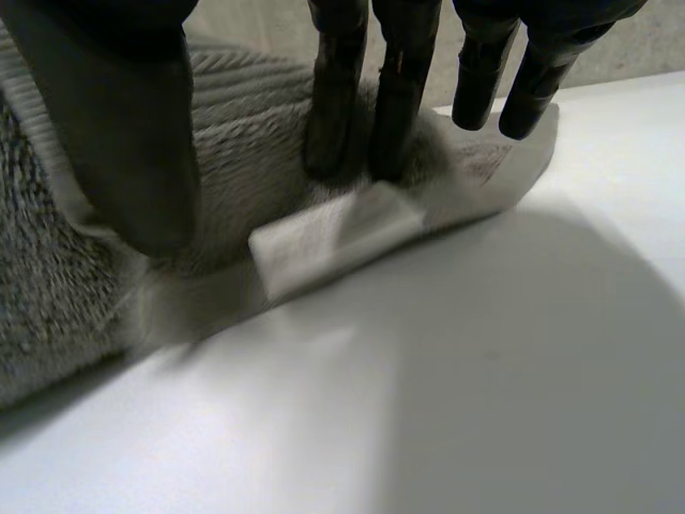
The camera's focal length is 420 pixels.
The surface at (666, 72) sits 54.8 centimetres from the camera.
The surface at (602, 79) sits 56.9 centimetres from the camera.
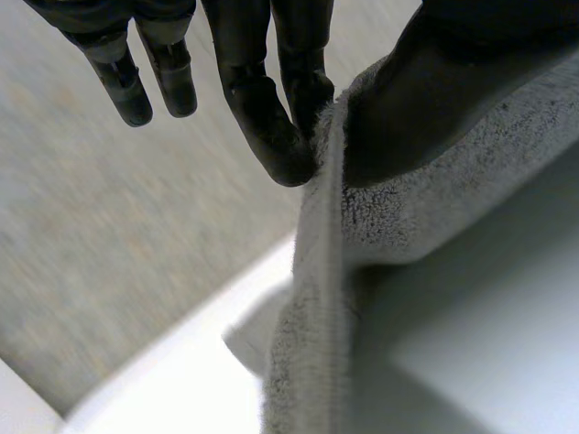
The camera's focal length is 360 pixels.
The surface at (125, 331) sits 61.5 centimetres from the camera.
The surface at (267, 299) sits 49.3 centimetres from the camera.
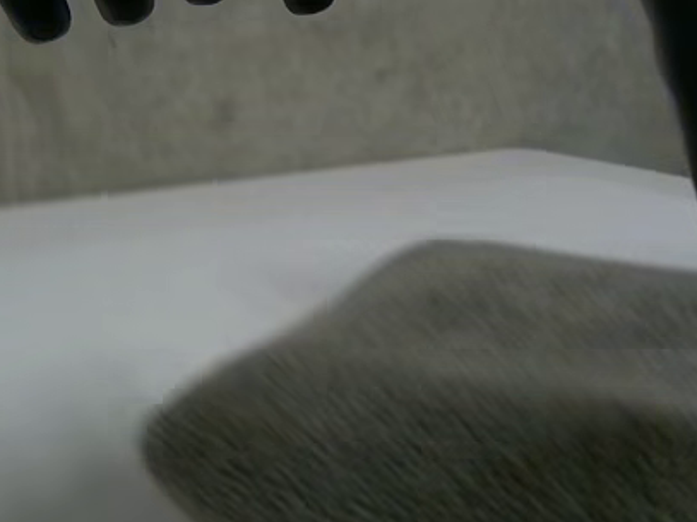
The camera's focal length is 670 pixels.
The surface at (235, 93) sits 69.5 centimetres from the camera.
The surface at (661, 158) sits 112.8 centimetres from the camera.
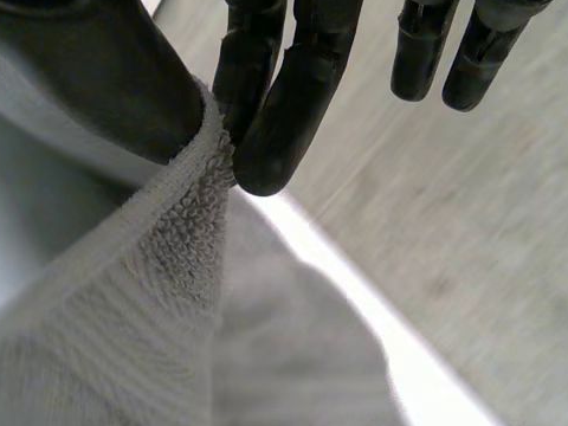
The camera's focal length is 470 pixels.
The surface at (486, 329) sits 60.0 centimetres from the camera.
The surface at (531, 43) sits 61.0 centimetres from the camera.
